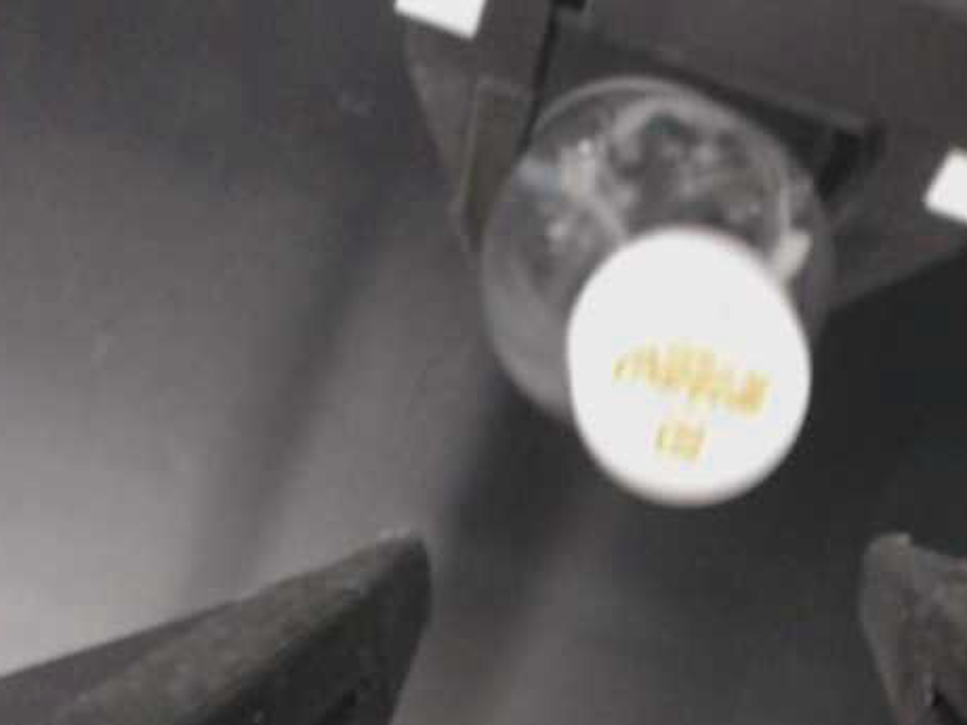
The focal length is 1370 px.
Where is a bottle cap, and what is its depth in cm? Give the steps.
Location: (690, 366)
Edge pixels: (689, 228), (689, 505)
Span in the image = 505 - 228 = 277 px
True span ≈ 3.5 cm
Distance = focal length · true span / span in the image = 1370 · 3.5 / 277 = 17.3 cm
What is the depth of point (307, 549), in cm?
37.7
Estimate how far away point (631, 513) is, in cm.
37.9
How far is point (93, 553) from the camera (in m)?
0.376
